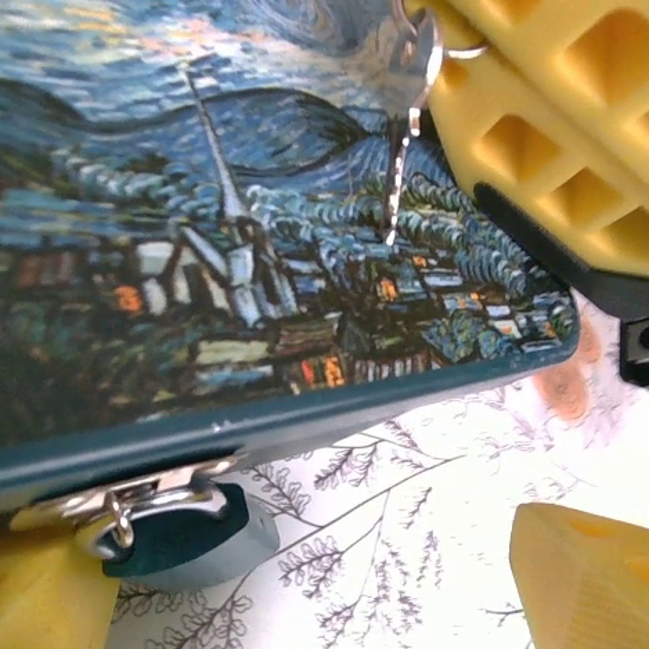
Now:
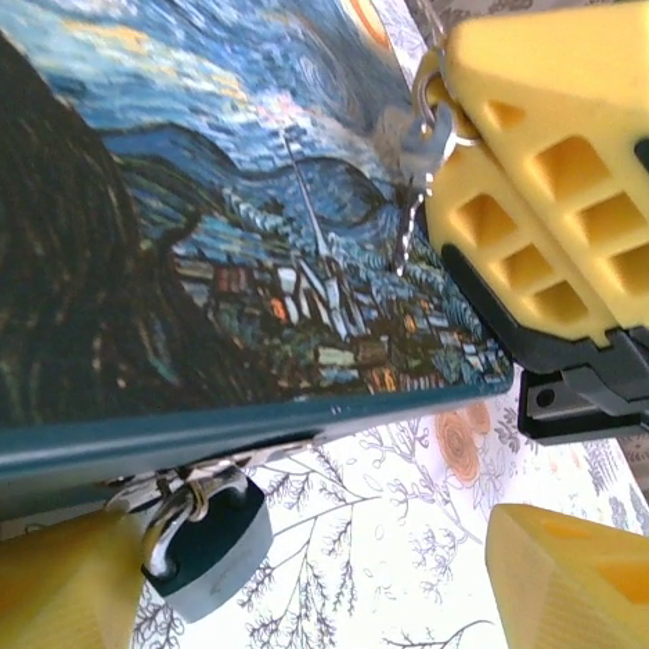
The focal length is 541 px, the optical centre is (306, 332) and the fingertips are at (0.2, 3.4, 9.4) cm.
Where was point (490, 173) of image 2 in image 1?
[512, 87]
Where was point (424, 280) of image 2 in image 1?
[424, 229]
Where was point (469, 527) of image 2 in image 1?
[580, 472]
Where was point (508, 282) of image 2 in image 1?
[566, 219]
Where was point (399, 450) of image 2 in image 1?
[485, 399]
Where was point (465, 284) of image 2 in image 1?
[512, 227]
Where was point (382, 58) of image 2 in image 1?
out of view
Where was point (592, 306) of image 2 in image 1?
out of view
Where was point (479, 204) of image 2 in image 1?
[512, 128]
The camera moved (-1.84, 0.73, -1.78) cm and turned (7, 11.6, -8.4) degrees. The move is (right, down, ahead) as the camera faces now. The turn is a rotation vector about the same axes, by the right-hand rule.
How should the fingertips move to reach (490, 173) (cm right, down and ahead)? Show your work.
Match in image 1: (512, 87)
Lens distortion: small
Without the rotation = (512, 87) rotated by (-7, -11.6, 8.4) degrees = (414, 196)
Parallax in x = 414 - 490 = -76 px
Pixels from centre = 414 - 306 = 108 px
Depth = (focal length * move right - pixels from centre * move ahead) / parallax = (541 * (-1.84) - 108 * (-1.78)) / (-76) = (-995.44 - (-192.24)) / (-76) = -803.2 / (-76) = 10.6 cm
Right of the camera = (x - centre x) * depth / focal length = (490 - 306) * 10.6 / 541 = 3.6 cm
Down from the camera = (y - centre y) * depth / focal length = (173 - 332) * 10.6 / 541 = -3.1 cm
Offset = (right, down, depth) - fingertips = (3.6, -3.1, 10.6) - (0.2, 3.4, 9.4) = (3.4, -6.5, 1.2) cm
Would the fingertips close on that exact spot? no
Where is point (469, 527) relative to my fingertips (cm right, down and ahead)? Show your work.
Match in image 1: (580, 472)
Lens distortion: small
Without the rotation = (580, 472) rotated by (-7, -11.6, 8.4) degrees = (436, 562)
Parallax in y = 562 - 527 = 35 px
Pixels from centre = 562 - 332 = 230 px
Depth = (focal length * move down - pixels from centre * move ahead) / parallax = (541 * 0.73 - 230 * (-1.78)) / 35 = (394.93 - (-409.4)) / 35 = 804.33 / 35 = 23.0 cm
Right of the camera = (x - centre x) * depth / focal length = (469 - 306) * 23.0 / 541 = 6.9 cm
Down from the camera = (y - centre y) * depth / focal length = (527 - 332) * 23.0 / 541 = 8.3 cm
Offset = (right, down, depth) - fingertips = (6.9, 8.3, 23.0) - (0.2, 3.4, 9.4) = (6.7, 4.9, 13.6) cm
Would the fingertips close on that exact spot? no
